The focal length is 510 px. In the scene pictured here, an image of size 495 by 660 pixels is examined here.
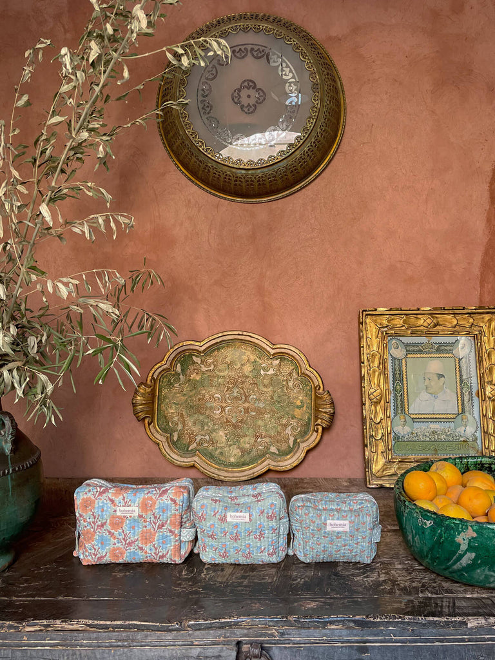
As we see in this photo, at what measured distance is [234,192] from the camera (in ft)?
5.00

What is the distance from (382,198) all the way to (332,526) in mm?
954

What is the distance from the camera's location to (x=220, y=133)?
1.49m

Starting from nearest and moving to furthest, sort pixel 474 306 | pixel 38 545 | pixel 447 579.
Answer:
pixel 447 579, pixel 38 545, pixel 474 306

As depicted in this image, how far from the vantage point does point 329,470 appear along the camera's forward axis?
148cm

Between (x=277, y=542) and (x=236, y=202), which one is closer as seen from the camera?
(x=277, y=542)

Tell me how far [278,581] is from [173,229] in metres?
1.02

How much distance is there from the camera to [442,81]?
1516 millimetres

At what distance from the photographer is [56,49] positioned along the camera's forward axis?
1.59 m

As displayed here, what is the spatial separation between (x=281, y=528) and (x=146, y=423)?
0.56m

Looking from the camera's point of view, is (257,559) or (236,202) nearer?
(257,559)

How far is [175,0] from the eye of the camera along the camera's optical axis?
104 centimetres

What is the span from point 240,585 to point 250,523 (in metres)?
0.12

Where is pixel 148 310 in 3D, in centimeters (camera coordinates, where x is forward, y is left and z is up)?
(155, 30, 6)

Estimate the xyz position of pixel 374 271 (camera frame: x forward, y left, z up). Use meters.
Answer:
(1.52, -0.38, 0.17)

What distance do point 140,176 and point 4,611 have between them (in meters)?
1.18

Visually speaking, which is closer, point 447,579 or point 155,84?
point 447,579

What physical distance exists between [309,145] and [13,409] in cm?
119

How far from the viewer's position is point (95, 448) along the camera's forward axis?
1533 millimetres

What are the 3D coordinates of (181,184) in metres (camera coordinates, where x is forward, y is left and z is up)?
(1.56, 0.20, 0.45)

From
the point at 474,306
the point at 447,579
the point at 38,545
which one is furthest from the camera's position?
the point at 474,306

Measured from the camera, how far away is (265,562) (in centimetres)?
109

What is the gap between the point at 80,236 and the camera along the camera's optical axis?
159 centimetres
